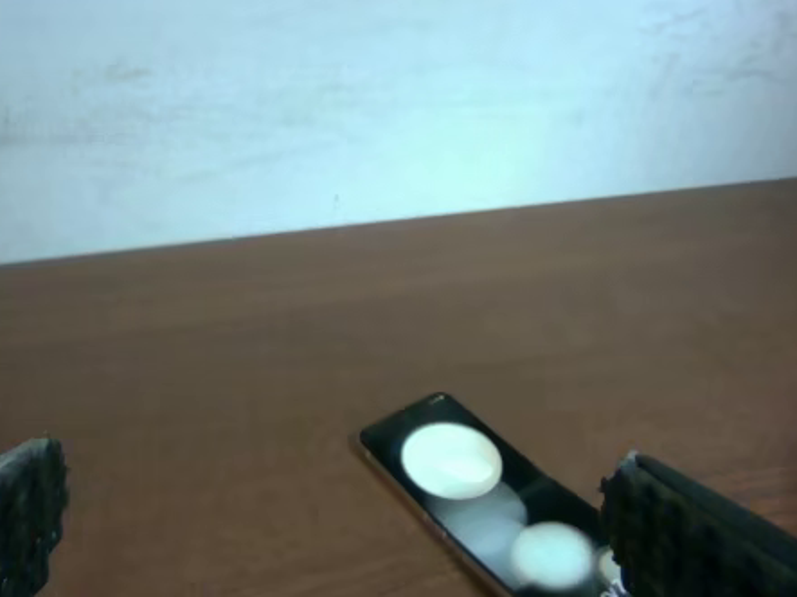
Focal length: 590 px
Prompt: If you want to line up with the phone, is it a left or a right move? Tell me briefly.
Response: Right, that's it.

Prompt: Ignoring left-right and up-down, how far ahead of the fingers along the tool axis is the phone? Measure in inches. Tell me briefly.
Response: Approx. 5.4 inches.

